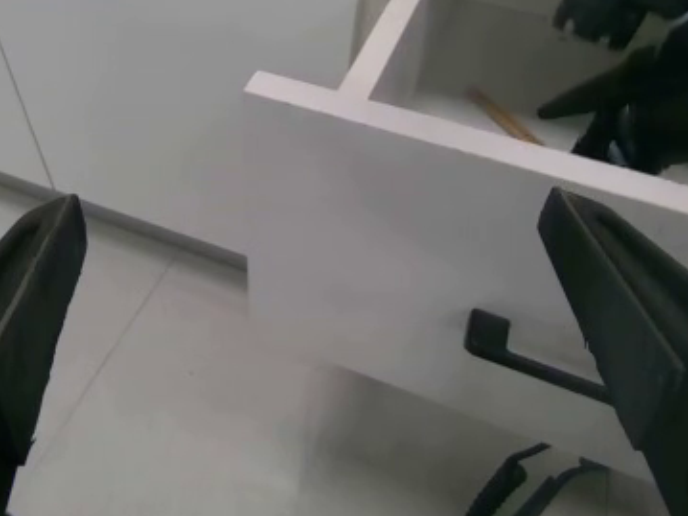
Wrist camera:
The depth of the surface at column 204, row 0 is 48.1 cm.
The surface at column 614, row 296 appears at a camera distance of 10.9 cm.
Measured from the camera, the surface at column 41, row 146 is 67.3 cm away.
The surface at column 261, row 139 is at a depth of 29.2 cm.
